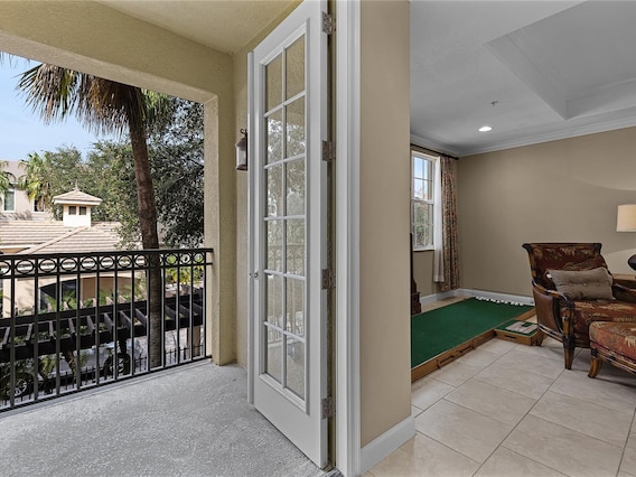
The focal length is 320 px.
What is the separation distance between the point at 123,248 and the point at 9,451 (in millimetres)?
3481

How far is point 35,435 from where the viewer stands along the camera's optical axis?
5.79 feet

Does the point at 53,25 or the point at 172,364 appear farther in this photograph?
the point at 172,364

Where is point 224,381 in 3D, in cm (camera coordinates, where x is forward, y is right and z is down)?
(242, -71, 108)

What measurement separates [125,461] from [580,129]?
19.5 ft

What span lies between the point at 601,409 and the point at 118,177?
580cm

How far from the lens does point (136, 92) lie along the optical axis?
328 cm

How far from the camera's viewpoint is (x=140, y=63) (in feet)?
7.27

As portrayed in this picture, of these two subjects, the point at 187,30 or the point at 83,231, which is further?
the point at 83,231

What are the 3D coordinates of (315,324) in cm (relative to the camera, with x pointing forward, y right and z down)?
(156, -1, 42)

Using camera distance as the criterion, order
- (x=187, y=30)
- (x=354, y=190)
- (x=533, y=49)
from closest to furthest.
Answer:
(x=354, y=190)
(x=187, y=30)
(x=533, y=49)

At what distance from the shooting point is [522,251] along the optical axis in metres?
4.90

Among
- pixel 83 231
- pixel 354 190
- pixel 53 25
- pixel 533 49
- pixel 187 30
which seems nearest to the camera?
pixel 354 190

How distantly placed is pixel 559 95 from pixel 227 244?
14.0 ft

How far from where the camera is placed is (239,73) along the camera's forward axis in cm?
266

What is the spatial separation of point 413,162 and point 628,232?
2909mm

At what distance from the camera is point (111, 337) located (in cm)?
313

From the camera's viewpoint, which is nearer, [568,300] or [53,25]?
[53,25]

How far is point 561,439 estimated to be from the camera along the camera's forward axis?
5.62 ft

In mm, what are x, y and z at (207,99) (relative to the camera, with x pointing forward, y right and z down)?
(2711, -935, -1184)

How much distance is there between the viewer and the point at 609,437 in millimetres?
1727

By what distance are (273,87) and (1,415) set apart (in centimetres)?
255

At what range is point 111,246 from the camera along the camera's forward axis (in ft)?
16.3
